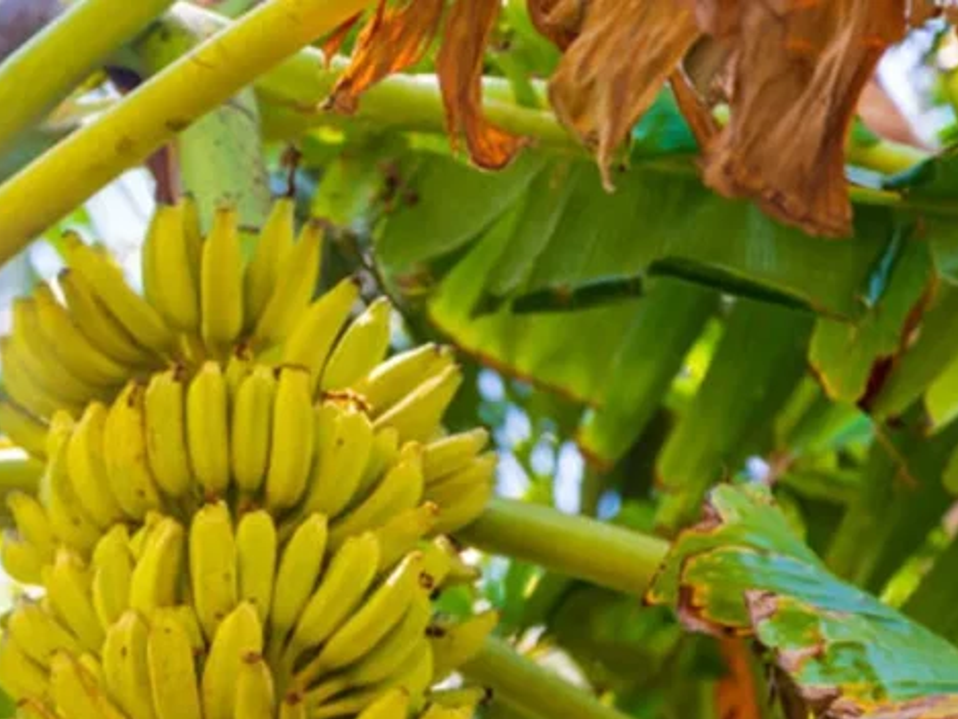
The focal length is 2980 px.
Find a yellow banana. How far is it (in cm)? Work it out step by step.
Pixel: (289, 439)
Opposite edges: (283, 509), (297, 369)
Size in the image = sqrt((297 - 283)^2 + (509 - 369)^2) = 141 px
Physical size: about 11.2 cm
Distance from the camera = focal length * physical size / size in the image = 2980 * 11.2 / 141 = 236.7 cm
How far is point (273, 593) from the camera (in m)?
2.30
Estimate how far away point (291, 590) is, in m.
2.29
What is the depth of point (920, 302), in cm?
317.0
